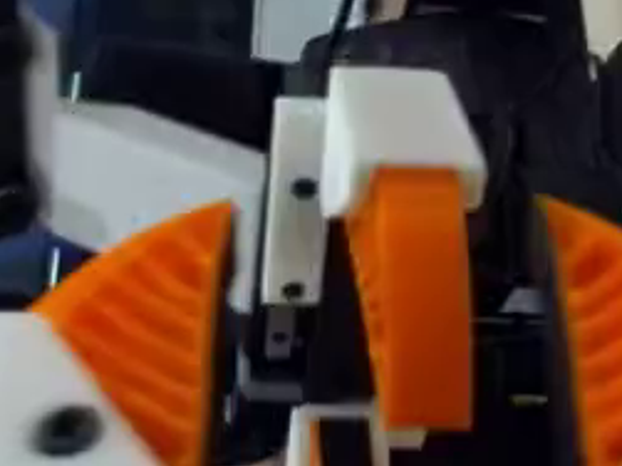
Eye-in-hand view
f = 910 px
Q1. depth of the surface at <424, 303>
Measure in cm.
A1. approx. 19.4 centimeters

Q2. depth of the surface at <127, 55>
Measure in cm.
A2. approx. 35.3 centimeters

Q3. depth of the surface at <63, 197>
Measure in cm.
A3. approx. 33.7 centimeters

Q4. depth of the surface at <407, 199>
Measure in cm.
A4. approx. 20.1 centimeters

Q5. depth of the surface at <315, 107>
Measure in cm.
A5. approx. 26.3 centimeters

Q6. depth of the surface at <407, 266>
Measure in cm.
A6. approx. 19.5 centimeters

Q7. Find the distance between the surface at <172, 154> and the surface at <127, 55>. Measure in cm.
A7. approx. 6.5 centimeters

Q8. The surface at <407, 199> and the surface at <424, 303>: distance? Measure in cm.
A8. approx. 2.4 centimeters

